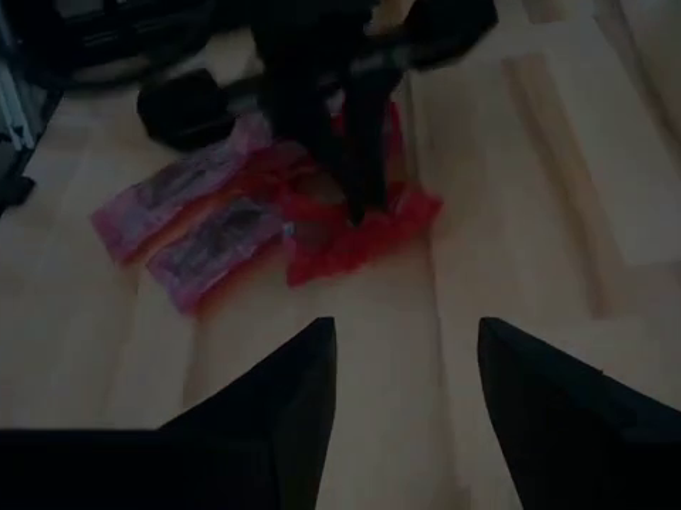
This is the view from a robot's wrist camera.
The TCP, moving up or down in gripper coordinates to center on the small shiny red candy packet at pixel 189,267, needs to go 4.7cm down.
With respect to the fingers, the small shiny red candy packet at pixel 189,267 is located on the left.
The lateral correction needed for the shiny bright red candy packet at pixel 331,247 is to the left.
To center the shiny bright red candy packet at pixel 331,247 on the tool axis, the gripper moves 3.2cm to the left and 3.1cm down.
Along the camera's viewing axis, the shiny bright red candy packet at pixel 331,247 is 26.5cm out.
